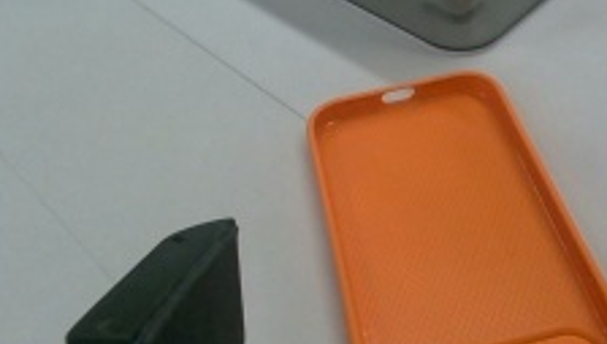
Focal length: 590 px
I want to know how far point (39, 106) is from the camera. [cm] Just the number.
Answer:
27.5
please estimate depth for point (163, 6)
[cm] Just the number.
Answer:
30.7
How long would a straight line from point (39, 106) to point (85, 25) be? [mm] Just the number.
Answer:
54
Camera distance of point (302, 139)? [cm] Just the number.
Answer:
23.5
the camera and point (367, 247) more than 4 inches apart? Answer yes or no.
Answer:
yes
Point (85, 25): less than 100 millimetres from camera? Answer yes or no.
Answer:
no
